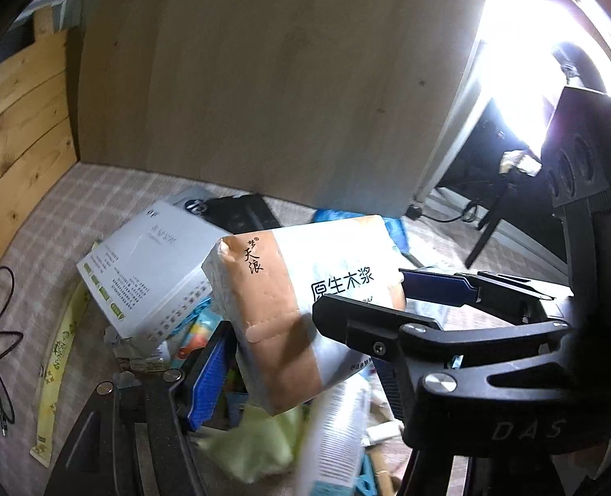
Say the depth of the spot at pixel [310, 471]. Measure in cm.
Approximately 9.8 cm.
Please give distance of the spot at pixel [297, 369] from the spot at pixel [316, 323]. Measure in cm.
Best guess: 2.2 cm.
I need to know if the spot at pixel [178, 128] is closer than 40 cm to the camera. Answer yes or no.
yes
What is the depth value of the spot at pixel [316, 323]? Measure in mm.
Roughly 104 mm from the viewpoint.
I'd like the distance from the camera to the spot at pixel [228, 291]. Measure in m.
I'd estimate 0.098 m.
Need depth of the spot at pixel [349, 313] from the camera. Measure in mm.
92 mm from the camera.
